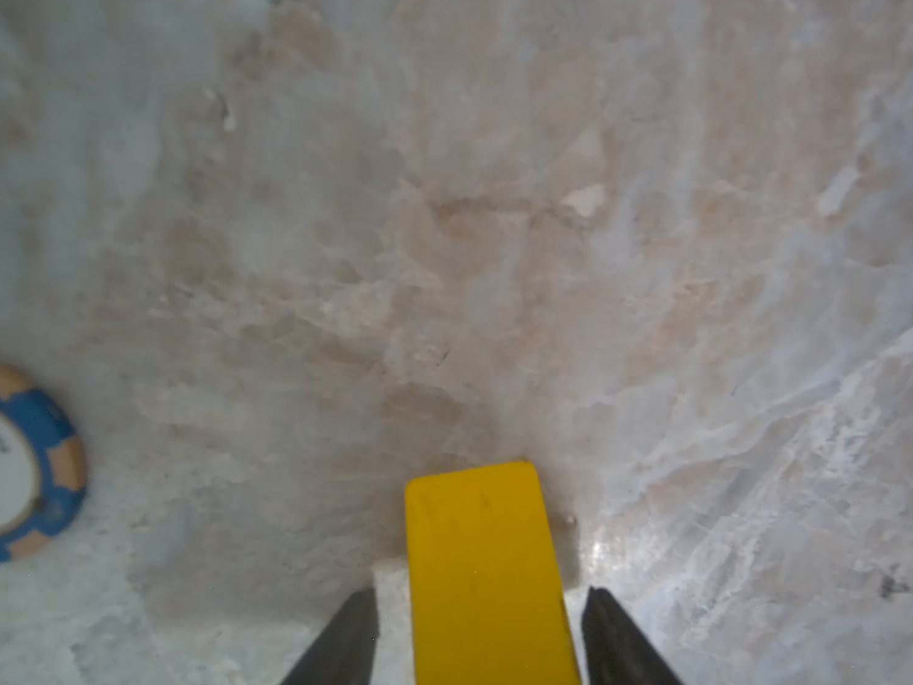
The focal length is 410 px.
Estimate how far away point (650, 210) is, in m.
0.08
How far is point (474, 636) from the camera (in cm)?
7.7
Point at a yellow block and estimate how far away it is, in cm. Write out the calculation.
Position in the image: (493, 641)
Endpoints: (412, 604), (560, 580)
Size in the image = sqrt((560 - 412)^2 + (604 - 580)^2) = 150 px
Actual size: about 2.9 cm
Distance from the camera = focal length * actual size / size in the image = 410 * 2.9 / 150 = 7.9 cm
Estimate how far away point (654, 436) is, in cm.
9.5
